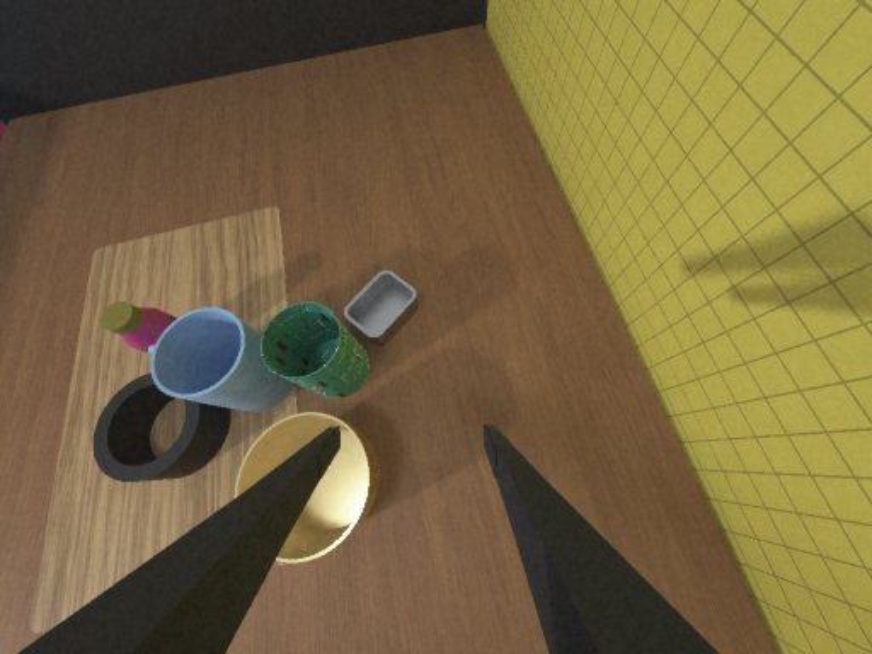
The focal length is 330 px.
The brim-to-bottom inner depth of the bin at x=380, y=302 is 2.7cm.
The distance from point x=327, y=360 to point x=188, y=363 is 12.9cm.
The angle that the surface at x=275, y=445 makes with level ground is 87 deg.
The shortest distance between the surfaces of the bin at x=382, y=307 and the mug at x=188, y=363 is 7.6cm.
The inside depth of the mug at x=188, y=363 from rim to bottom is 10.0cm.
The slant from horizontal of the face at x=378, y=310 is 1 deg.
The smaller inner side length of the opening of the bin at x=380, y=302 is 4.7cm.
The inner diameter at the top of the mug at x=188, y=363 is 7.5cm.
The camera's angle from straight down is 22 deg.
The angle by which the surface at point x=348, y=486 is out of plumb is 90 deg.
